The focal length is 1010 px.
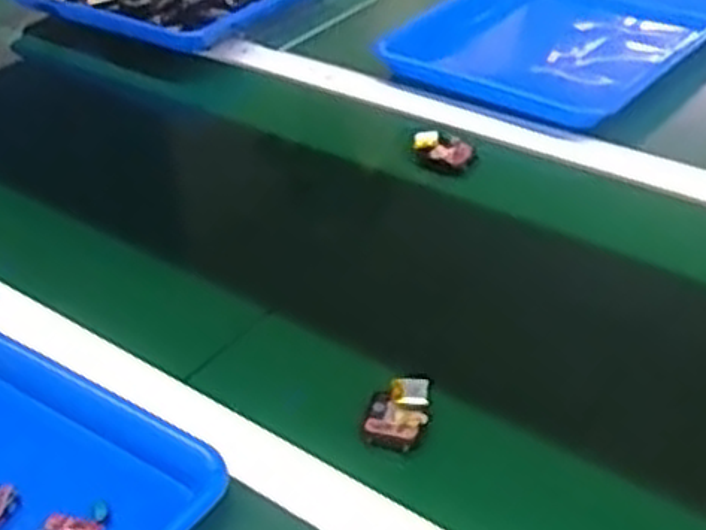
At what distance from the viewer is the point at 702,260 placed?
0.825m

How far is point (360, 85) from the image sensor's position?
3.307 feet

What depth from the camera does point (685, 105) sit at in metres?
0.993

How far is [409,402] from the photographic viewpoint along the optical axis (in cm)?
63.3

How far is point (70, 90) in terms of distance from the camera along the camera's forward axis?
1.451 meters

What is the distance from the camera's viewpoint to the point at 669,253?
2.745 feet

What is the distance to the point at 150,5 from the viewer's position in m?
1.069

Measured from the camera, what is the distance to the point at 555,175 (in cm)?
87.2
